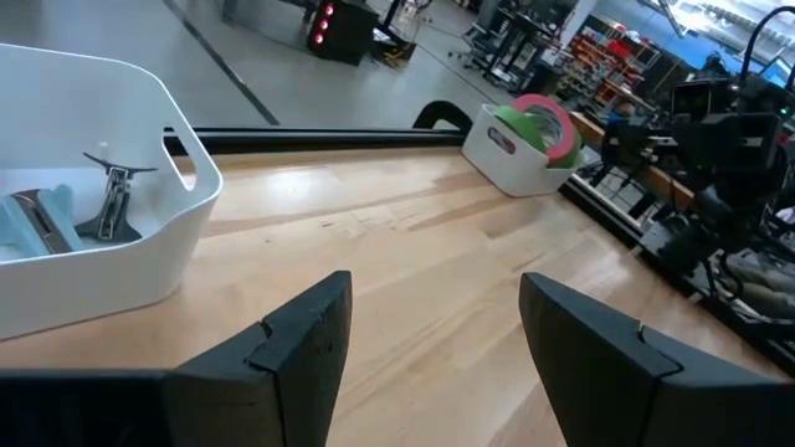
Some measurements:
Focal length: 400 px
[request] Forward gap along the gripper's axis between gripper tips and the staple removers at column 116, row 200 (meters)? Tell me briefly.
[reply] Still 0.149m.
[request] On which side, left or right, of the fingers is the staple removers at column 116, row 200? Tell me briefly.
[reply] Going by the photo, left.
